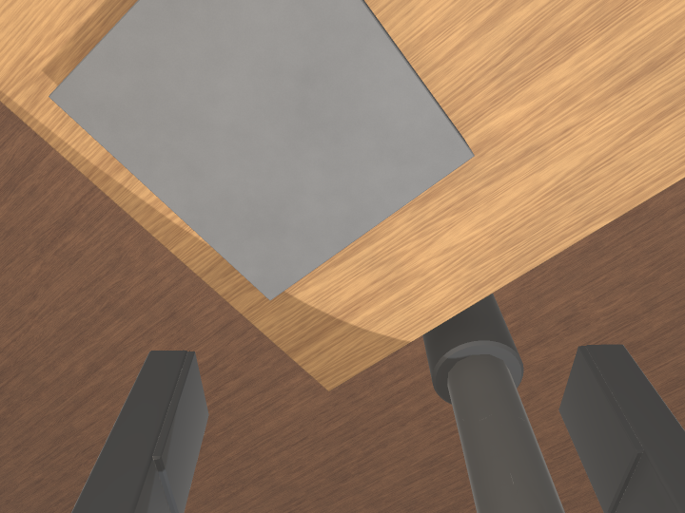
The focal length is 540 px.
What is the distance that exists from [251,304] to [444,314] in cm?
18.4

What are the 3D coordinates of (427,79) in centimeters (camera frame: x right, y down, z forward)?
(6.4, -13.3, 40.0)

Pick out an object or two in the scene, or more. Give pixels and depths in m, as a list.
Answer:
- box [264, 124]: 0.376 m

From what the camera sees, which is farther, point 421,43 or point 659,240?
point 659,240

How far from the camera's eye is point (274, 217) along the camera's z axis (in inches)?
16.26

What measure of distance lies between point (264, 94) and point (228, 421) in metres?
1.68

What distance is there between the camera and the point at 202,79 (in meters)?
0.36

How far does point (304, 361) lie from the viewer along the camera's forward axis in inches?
21.32

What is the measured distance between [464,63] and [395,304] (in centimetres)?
22.2

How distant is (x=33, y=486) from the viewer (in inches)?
80.39

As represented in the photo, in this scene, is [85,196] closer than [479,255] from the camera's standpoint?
No

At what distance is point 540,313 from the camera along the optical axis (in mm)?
1628

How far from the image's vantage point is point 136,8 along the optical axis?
33.8cm

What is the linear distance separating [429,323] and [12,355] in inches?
65.60

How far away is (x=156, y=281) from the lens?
1567mm

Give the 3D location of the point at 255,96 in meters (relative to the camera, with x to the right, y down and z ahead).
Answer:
(-0.060, -0.110, 0.366)

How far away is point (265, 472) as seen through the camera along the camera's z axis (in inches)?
78.85

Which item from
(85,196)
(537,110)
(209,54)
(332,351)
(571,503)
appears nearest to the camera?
(209,54)
